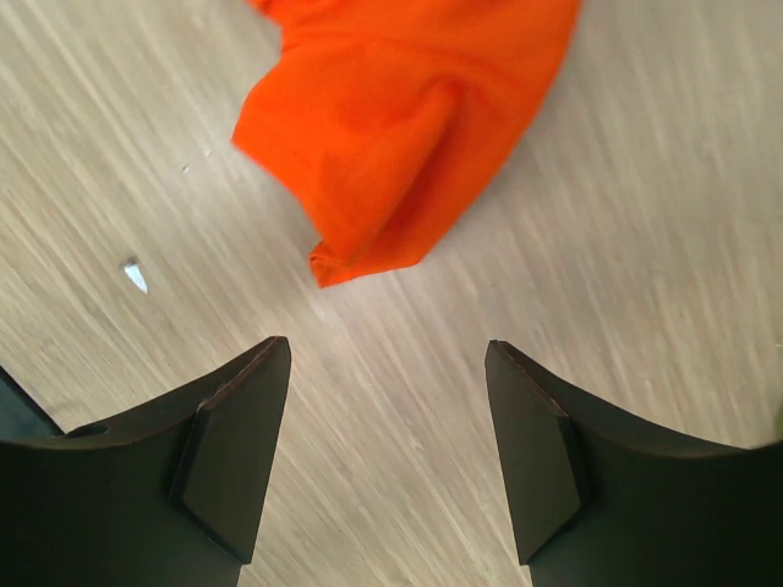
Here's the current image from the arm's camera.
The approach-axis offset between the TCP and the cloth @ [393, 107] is 4.1 inches.
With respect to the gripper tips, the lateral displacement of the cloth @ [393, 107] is 0.1 inches right.
